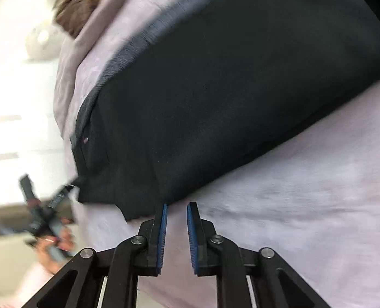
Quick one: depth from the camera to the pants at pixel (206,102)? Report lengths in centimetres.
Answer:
around 11.7 cm
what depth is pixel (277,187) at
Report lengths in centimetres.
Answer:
around 9.6 cm
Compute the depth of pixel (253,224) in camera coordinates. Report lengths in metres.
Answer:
around 0.105 m
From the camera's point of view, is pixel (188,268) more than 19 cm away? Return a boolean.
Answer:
false
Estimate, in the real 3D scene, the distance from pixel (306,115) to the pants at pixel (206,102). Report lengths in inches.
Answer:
around 2.8 in
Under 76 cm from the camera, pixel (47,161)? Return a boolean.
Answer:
false
